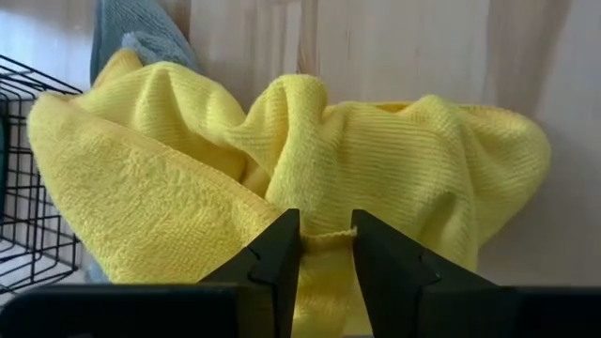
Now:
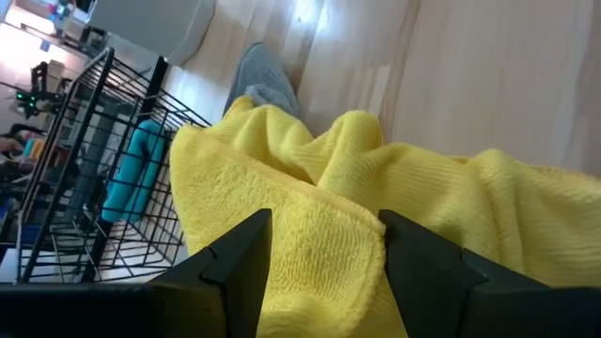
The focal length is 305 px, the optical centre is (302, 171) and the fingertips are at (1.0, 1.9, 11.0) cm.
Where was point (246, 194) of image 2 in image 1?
[172, 195]
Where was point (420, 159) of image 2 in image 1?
[375, 122]
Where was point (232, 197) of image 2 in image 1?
[151, 199]
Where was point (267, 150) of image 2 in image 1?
[183, 127]
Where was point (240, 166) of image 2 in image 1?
[155, 158]
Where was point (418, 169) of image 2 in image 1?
[378, 135]
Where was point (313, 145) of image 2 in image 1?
[252, 122]
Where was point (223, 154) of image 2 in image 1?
[123, 141]
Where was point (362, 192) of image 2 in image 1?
[333, 176]
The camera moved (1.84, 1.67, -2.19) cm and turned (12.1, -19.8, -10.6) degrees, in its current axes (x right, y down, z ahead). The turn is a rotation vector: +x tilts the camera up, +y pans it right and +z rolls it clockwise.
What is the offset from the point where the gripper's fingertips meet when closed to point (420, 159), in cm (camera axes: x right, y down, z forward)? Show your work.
Match in image 1: (375, 122)
Lens distortion: small
With the camera's turn undone = (375, 122) rotated by (-12.1, 19.8, 10.6) degrees = (504, 212)
Shift in x = 504 - 420 = 84 px
Pixels from centre = 504 - 302 = 202 px
Depth = (focal length * move right - pixels from centre * move ahead) / shift = (305 * 1.84 - 202 * (-2.19)) / 84 = (561.2 - (-442.38)) / 84 = 1003.58 / 84 = 11.9 cm
Right of the camera = (x - centre x) * depth / focal length = (420 - 302) * 11.9 / 305 = 4.6 cm
Down from the camera = (y - centre y) * depth / focal length = (159 - 171) * 11.9 / 305 = -0.5 cm
From the fingertips = (right, down, depth) - fingertips = (4.6, -0.5, 11.9) - (1.0, 1.9, 11.0) = (3.6, -2.4, 0.9) cm
Between the fingers? no
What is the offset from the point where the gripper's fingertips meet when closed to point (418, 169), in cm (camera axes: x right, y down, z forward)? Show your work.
Match in image 1: (378, 135)
Lens distortion: small
With the camera's turn undone = (378, 135) rotated by (-12.1, 19.8, 10.6) degrees = (506, 228)
Shift in x = 506 - 418 = 88 px
Pixels from centre = 506 - 302 = 204 px
Depth = (focal length * move right - pixels from centre * move ahead) / shift = (305 * 1.84 - 204 * (-2.19)) / 88 = (561.2 - (-446.76)) / 88 = 1007.96 / 88 = 11.5 cm
Right of the camera = (x - centre x) * depth / focal length = (418 - 302) * 11.5 / 305 = 4.4 cm
Down from the camera = (y - centre y) * depth / focal length = (169 - 171) * 11.5 / 305 = -0.1 cm
From the fingertips = (right, down, depth) - fingertips = (4.4, -0.1, 11.5) - (1.0, 1.9, 11.0) = (3.4, -2.0, 0.5) cm
Between the fingers? maybe
